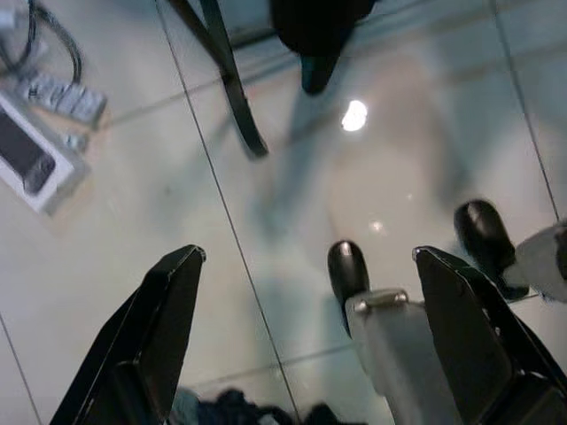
Please tell me the depth of the spot at 344,251 as seen from the camera. Use centimetres. Just the number.
66.4

Please tell me the depth of the spot at 322,106 as seen from the camera. Use centimetres. Just the number.
66.6

Please tell me the depth of the spot at 374,200 as seen from the camera. Use centimetres. Just the number.
66.6

Please tell me the depth of the spot at 265,200 as seen from the camera. Use centimetres. Just the number.
68.2

Please tell me the depth of the spot at 21,83 as seen from the camera. Use centimetres. Just the number.
70.6

Please tell me the depth of the spot at 308,257 as seen from the camera. Use centimetres. Just the number.
68.0

From this vantage point, how far off is the spot at 351,230 in centimetres? Just the number.
67.1

I'd like to know the distance between the spot at 344,251 and the spot at 322,106. Use centimetres. Just the number.
27.1

